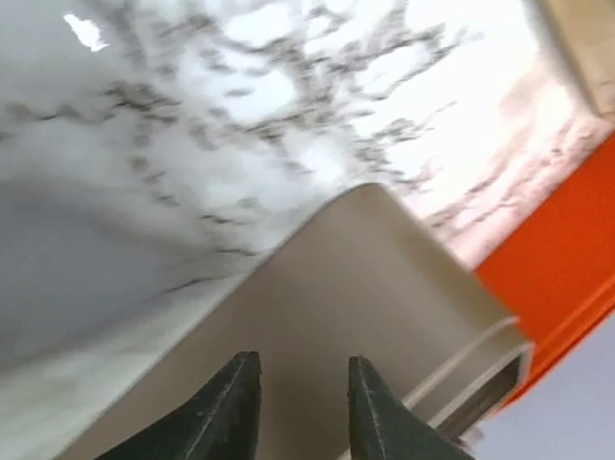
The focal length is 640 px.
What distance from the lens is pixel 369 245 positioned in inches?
6.05

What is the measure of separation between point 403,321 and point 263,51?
0.068m

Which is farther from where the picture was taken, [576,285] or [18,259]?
[576,285]

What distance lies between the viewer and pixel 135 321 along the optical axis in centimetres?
14.7

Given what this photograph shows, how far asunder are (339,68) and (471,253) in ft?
0.643

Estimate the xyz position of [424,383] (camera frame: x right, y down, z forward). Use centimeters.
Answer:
(2.6, 3.4, 14.0)

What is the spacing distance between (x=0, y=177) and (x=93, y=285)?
0.037 m

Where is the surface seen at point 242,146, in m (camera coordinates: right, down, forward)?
(-0.013, -0.016, 0.128)

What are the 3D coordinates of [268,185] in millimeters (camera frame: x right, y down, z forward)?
(-9, -10, 144)

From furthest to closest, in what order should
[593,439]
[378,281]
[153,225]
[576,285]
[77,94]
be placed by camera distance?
[593,439]
[576,285]
[378,281]
[153,225]
[77,94]

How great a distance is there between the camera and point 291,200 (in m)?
0.156

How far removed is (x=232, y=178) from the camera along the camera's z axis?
5.26 inches

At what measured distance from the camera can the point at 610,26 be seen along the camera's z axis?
0.145m

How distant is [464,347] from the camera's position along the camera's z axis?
13.8 centimetres

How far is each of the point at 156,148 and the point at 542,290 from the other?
25.6cm

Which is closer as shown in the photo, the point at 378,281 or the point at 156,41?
the point at 156,41

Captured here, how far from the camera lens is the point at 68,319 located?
13.0 cm

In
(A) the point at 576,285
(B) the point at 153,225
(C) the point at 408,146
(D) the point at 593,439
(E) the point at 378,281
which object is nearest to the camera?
(B) the point at 153,225

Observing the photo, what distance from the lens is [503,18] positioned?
0.529 feet

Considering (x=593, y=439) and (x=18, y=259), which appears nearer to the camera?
(x=18, y=259)

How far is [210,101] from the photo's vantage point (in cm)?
11.3

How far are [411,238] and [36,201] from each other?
0.087m
